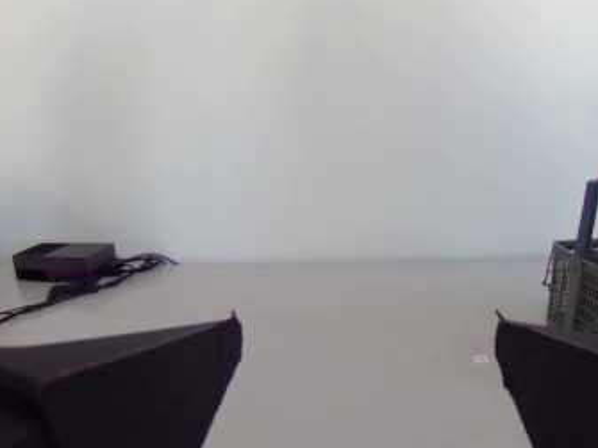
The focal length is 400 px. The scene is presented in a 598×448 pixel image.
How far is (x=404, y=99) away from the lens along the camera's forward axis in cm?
73.0

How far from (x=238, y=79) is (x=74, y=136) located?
0.430 metres

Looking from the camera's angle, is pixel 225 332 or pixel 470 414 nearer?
pixel 225 332

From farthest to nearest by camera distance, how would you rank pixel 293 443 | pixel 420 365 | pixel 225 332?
pixel 420 365 → pixel 293 443 → pixel 225 332

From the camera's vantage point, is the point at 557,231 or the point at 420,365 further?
the point at 557,231

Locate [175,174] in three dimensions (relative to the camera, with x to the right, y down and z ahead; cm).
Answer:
(-26.3, -10.4, 82.7)

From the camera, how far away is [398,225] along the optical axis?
78.4 centimetres

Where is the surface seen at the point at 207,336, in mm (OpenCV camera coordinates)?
(-22, 26, 91)

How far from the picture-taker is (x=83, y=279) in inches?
28.60

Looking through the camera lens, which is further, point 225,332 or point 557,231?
point 557,231

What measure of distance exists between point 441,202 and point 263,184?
1.169 feet

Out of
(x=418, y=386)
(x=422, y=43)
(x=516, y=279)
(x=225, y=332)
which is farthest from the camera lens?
(x=422, y=43)

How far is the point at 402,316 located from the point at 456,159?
361mm

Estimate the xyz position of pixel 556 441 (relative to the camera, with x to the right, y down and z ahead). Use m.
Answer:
(0.053, 0.048, 0.065)

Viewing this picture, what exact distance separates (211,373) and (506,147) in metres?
0.783

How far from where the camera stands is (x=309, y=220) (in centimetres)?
80.8

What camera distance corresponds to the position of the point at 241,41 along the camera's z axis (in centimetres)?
74.8

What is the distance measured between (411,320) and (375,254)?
28.0cm

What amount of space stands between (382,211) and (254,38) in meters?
0.432

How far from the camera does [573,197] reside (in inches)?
28.19

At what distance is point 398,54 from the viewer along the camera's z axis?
712mm

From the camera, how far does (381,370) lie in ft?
1.369

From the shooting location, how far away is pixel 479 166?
0.736 meters
